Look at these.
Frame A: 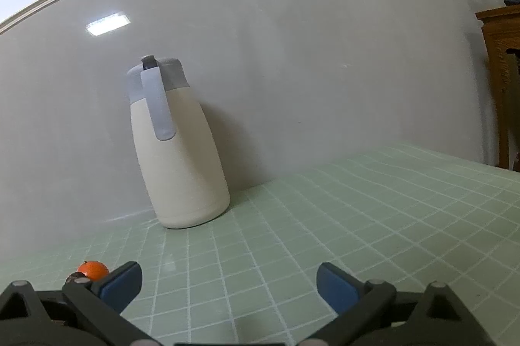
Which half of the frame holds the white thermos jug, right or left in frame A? left
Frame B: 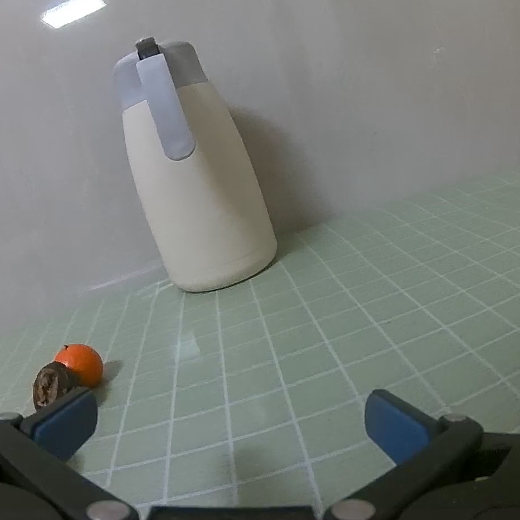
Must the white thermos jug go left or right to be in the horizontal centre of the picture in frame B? right
